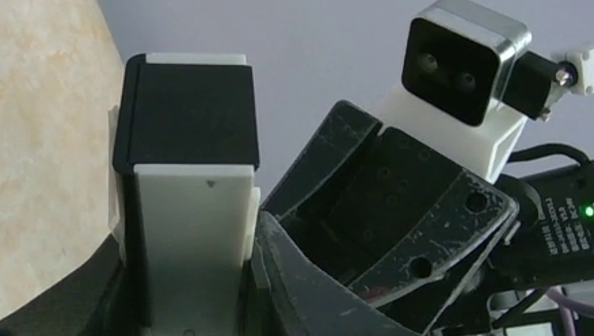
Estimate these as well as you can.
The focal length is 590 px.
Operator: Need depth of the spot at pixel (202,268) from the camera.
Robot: 10.7cm from the camera.
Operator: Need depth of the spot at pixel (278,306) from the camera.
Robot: 9.2cm from the camera.
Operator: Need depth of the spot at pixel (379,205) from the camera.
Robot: 25.6cm from the camera.
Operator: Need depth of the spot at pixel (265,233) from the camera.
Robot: 12.8cm from the camera.
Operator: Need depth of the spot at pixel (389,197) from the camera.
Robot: 25.5cm from the camera.
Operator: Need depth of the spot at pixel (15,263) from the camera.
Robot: 48.3cm from the camera.
